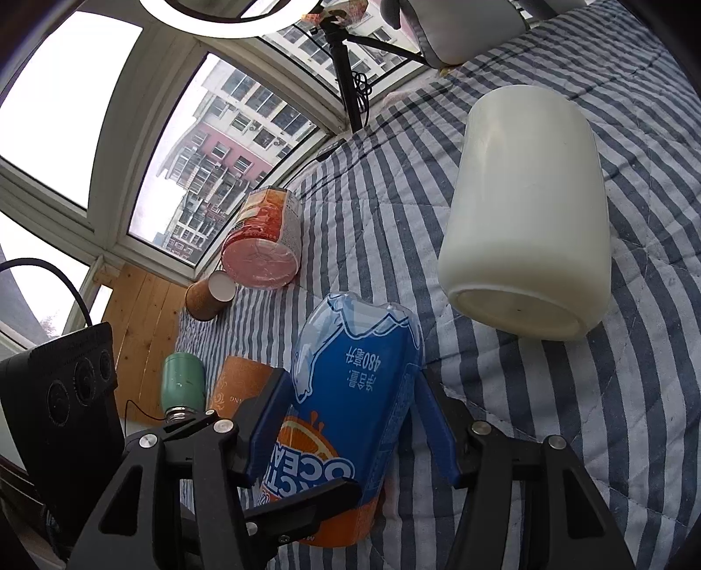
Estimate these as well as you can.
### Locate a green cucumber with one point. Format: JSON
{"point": null}

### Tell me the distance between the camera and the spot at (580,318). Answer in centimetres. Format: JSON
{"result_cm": 6.2}

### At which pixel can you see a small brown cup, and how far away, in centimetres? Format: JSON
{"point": [210, 294], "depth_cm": 37.2}

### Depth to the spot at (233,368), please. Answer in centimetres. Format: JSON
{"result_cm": 19.7}

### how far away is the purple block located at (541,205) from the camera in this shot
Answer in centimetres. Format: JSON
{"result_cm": null}

